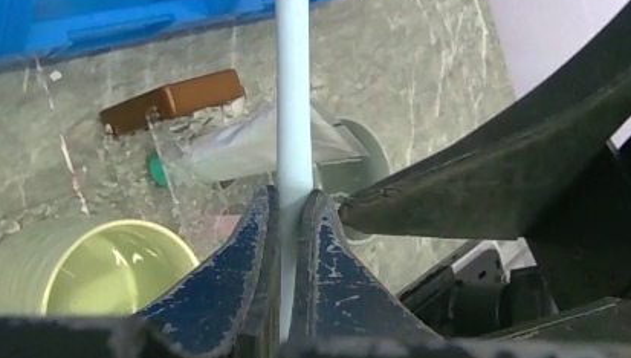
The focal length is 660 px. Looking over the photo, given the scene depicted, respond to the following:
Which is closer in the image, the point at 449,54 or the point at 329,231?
the point at 329,231

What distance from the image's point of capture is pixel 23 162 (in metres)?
0.39

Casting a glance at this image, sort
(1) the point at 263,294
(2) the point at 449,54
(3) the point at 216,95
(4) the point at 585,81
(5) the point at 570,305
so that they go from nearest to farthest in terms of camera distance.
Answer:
(1) the point at 263,294 < (4) the point at 585,81 < (5) the point at 570,305 < (3) the point at 216,95 < (2) the point at 449,54

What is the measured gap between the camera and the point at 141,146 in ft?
1.46

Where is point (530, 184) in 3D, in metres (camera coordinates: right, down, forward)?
(0.070, 0.002, 0.212)

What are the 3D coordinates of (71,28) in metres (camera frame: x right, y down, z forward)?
(-0.135, -0.084, 0.362)

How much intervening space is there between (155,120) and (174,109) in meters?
0.01

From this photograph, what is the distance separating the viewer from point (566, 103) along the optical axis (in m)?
0.19

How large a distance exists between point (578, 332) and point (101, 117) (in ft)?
1.12

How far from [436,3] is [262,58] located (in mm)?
288

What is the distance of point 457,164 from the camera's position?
0.20 meters

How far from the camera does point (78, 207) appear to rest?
1.351ft

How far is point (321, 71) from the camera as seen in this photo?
58.4 cm

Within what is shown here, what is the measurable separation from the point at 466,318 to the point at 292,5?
0.55 metres

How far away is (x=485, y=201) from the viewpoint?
215mm

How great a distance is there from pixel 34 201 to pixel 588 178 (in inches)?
12.27

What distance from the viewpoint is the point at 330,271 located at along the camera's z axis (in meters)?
0.10

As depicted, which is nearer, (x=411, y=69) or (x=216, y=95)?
(x=216, y=95)

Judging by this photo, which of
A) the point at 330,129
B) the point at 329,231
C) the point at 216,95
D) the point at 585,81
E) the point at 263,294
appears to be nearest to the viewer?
the point at 263,294

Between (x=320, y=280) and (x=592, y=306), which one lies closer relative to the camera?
(x=320, y=280)

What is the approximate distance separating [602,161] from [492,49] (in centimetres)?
63.7

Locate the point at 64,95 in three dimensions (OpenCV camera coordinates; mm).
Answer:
(-157, -53, 414)

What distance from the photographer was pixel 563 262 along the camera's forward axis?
223mm
